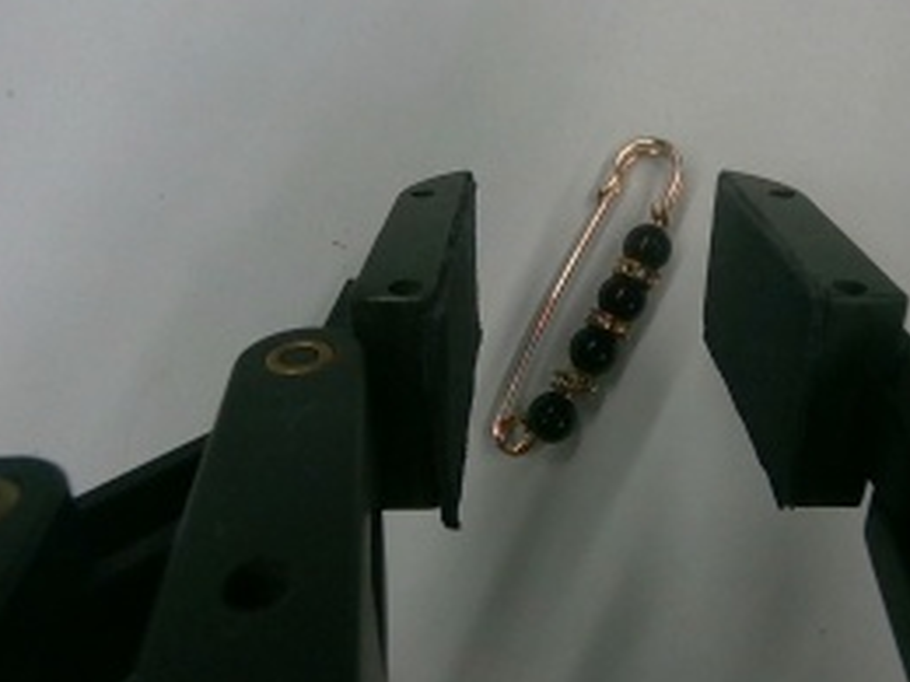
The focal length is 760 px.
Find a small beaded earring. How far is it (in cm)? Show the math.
Position in the image: (551, 417)
Edge pixels: (516, 452), (672, 147)
Size in the image = sqrt((672 - 516)^2 + (452 - 147)^2) = 343 px
Physical size ≈ 5.6 cm
Distance from the camera = focal length * physical size / size in the image = 760 * 5.6 / 343 = 12.4 cm
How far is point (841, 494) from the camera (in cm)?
8.3
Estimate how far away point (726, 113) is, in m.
0.130
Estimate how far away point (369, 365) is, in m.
0.078
